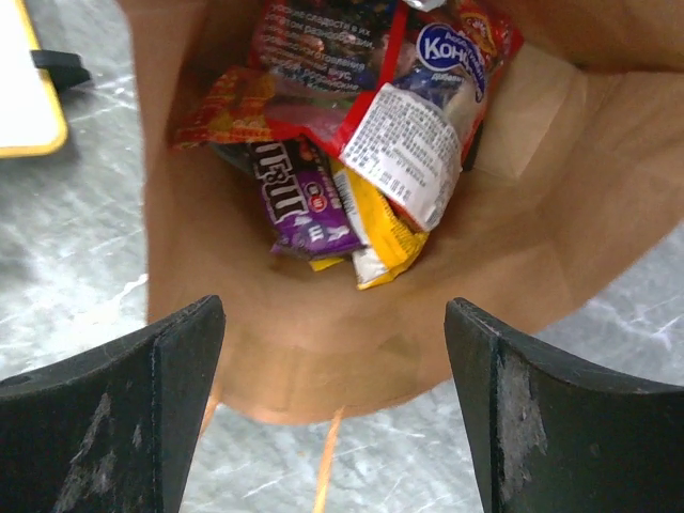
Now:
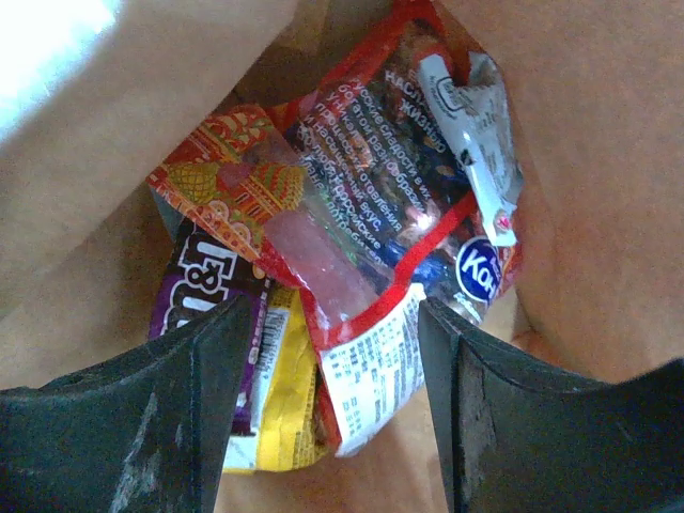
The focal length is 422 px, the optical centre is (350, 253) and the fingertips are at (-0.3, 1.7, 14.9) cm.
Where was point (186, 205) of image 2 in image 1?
[225, 135]
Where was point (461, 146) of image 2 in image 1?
out of view
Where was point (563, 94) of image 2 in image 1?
out of view
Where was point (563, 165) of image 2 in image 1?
out of view
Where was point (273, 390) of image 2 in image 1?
[363, 217]
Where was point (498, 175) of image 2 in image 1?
out of view
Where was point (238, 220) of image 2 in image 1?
[249, 121]
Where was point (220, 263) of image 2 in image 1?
[280, 164]
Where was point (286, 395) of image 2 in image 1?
[372, 214]
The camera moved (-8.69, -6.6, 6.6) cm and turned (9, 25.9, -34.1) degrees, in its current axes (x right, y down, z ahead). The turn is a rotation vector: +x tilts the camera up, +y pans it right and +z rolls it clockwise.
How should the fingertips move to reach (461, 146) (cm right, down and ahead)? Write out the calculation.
In image 1: out of view, so can't triangulate
Estimated depth ≈ 18.9 cm
Right of the camera = (x − centre x) × depth ÷ focal length = (461 − 350) × 18.9 ÷ 422 = 5.0 cm
Down from the camera = (y − centre y) × depth ÷ focal length = (146 − 253) × 18.9 ÷ 422 = -4.8 cm
From the fingertips = (right, down, depth) − fingertips = (5.0, -4.8, 18.9) − (-0.3, 1.7, 14.9) = (5.3, -6.5, 4.0) cm
Would closing now pinch that exact spot? no
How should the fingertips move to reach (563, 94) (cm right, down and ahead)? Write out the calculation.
In image 1: out of view, so can't triangulate
Estimated depth ≈ 19.8 cm
Right of the camera ≈ 10.2 cm
Down from the camera ≈ -7.6 cm
From the fingertips = (right, down, depth) − fingertips = (10.2, -7.6, 19.8) − (-0.3, 1.7, 14.9) = (10.5, -9.3, 4.9) cm
Would closing now pinch that exact spot? no
